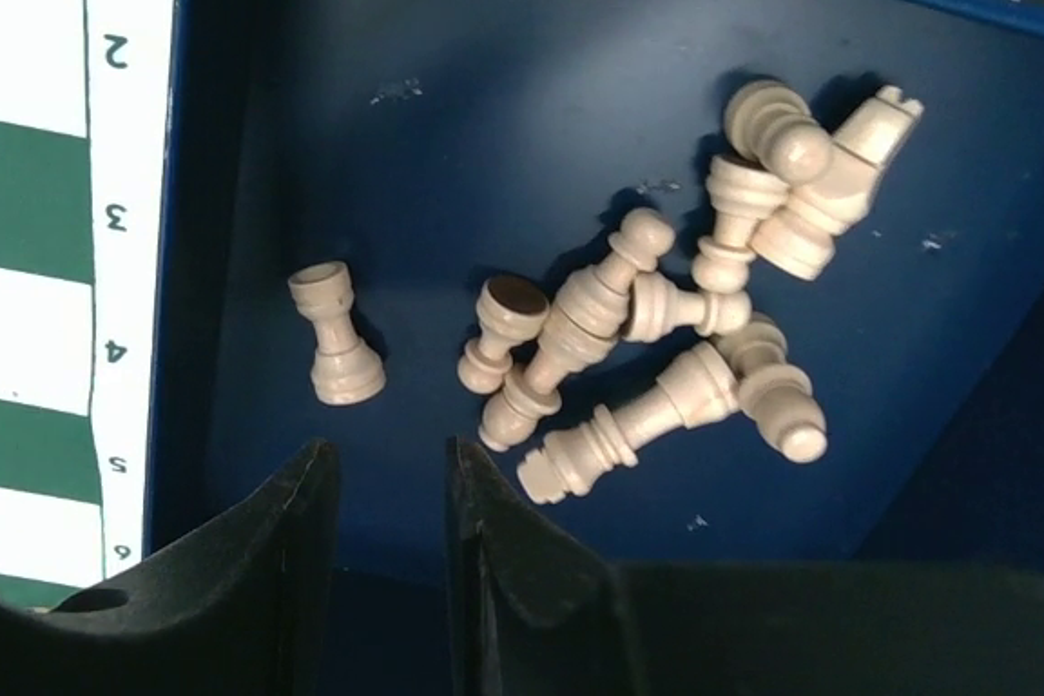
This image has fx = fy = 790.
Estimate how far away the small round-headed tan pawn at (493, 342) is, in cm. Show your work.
Actual size ≈ 2.9 cm
Opposite edges: (470, 390), (525, 280)
Apparent size = √((525 - 470)² + (390 - 280)²) = 123 px
Depth = focal length · actual size / apparent size = 790 · 2.9 / 123 = 18.6 cm
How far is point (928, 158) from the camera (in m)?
0.164
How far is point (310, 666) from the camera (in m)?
0.116
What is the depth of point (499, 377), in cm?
18.7
